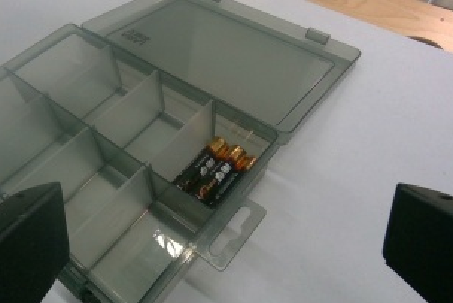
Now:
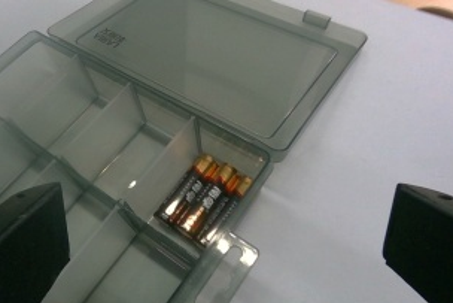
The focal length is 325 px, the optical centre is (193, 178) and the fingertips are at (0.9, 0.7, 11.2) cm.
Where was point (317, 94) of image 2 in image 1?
[315, 95]
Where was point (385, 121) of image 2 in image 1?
[374, 122]
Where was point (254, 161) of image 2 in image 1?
[260, 145]
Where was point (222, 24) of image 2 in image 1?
[235, 34]
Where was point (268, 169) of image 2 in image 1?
[273, 149]
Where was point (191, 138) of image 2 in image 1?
[207, 120]
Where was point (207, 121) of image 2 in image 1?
[225, 104]
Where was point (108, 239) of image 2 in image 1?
[126, 202]
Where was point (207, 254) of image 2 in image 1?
[221, 211]
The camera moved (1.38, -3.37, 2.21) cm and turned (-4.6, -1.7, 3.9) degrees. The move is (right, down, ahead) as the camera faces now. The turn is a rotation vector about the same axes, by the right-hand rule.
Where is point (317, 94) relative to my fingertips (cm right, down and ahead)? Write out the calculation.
Same point in image 1: (315, 95)
Lens distortion: small
Corrected for the turn = (315, 95) rotated by (4.6, 1.7, -3.9) degrees = (322, 57)
Disparity in y = 57 − 94 = -37 px
Pixels from centre = 57 − 178 = -121 px
Depth = (focal length × move down − pixels from centre × move ahead) / disparity = (325 × (-3.37) − (-121) × 2.21) / (-37) = (-1095.25 − (-267.41)) / (-37) = -827.84 / (-37) = 22.4 cm
Right of the camera = (x − centre x) × depth / focal length = (317 − 193) × 22.4 / 325 = 8.5 cm
Down from the camera = (y − centre y) × depth / focal length = (94 − 178) × 22.4 / 325 = -5.8 cm
From the fingertips = (right, down, depth) − fingertips = (8.5, -5.8, 22.4) − (0.9, 0.7, 11.2) = (7.6, -6.5, 11.2) cm
Is that point where the fingertips would close? no
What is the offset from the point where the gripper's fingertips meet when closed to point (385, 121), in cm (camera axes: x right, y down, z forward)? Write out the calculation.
Same point in image 1: (374, 122)
Lens distortion: small
Corrected for the turn = (374, 122) rotated by (4.6, 1.7, -3.9) degrees = (385, 80)
Disparity in y = 80 − 121 = -41 px
Pixels from centre = 80 − 178 = -98 px
Depth = (focal length × move down − pixels from centre × move ahead) / disparity = (325 × (-3.37) − (-98) × 2.21) / (-41) = (-1095.25 − (-216.58)) / (-41) = -878.67 / (-41) = 21.4 cm
Right of the camera = (x − centre x) × depth / focal length = (385 − 193) × 21.4 / 325 = 12.6 cm
Down from the camera = (y − centre y) × depth / focal length = (121 − 178) × 21.4 / 325 = -3.8 cm
From the fingertips = (right, down, depth) − fingertips = (12.6, -3.8, 21.4) − (0.9, 0.7, 11.2) = (11.7, -4.5, 10.2) cm
Is that point where the fingertips would close? no
